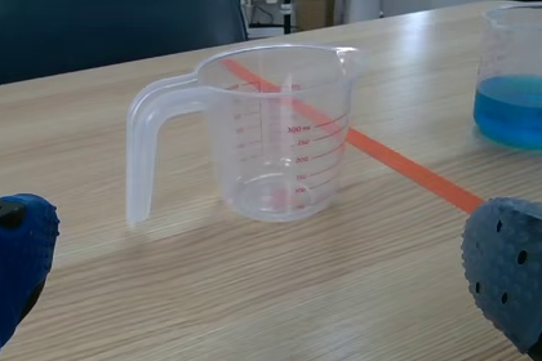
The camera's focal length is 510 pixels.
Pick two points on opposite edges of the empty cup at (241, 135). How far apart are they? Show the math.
True span ≈ 10.8 cm
Opposite edges: (241, 45), (241, 215)
Span in pixels = 215 - 45 = 170 px
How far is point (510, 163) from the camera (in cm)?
35.5
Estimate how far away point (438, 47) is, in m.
0.610
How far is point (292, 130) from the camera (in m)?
0.266
